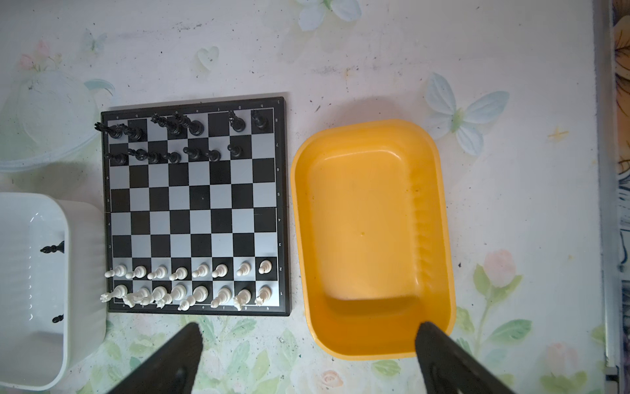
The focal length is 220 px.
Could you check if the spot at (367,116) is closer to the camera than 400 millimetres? yep
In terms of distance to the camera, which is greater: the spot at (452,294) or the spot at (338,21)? the spot at (338,21)
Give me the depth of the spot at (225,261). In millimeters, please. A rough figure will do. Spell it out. three hundred fourteen millimetres
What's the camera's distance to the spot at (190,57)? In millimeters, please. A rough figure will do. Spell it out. three hundred thirty-five millimetres
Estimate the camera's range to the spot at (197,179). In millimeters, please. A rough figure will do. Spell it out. three hundred eighteen millimetres
